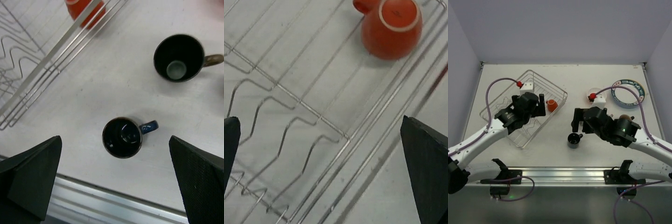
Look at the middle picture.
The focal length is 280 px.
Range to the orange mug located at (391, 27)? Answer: 24.8 centimetres
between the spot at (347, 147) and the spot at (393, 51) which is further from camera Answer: the spot at (347, 147)
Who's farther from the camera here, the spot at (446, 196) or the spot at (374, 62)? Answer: the spot at (374, 62)
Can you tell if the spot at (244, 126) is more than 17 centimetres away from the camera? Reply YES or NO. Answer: YES
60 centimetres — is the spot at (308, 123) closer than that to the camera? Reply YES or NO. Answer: YES
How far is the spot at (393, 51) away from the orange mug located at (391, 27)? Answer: 3.5 centimetres
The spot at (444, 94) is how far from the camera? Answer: 33.9 centimetres
